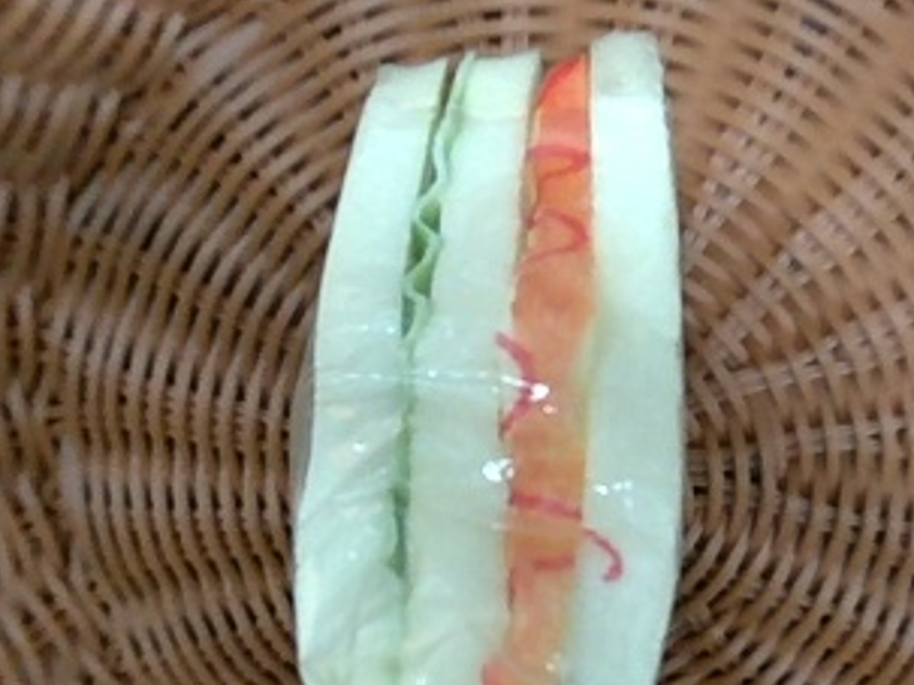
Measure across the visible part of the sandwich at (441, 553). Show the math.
Real span ≈ 4.8 cm
Endpoints: (294, 553), (680, 553)
Span in the image = 680 − 294 = 386 px
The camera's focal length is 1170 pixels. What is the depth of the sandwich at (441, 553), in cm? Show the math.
Distance = focal length × real span / span in the image = 1170 × 4.8 / 386 = 14.5 cm
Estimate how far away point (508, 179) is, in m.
0.162
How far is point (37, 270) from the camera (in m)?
0.236
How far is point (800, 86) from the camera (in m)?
0.220
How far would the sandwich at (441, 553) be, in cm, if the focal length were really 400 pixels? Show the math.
Distance = focal length × real span / span in the image = 400 × 4.8 / 386 = 5.0 cm
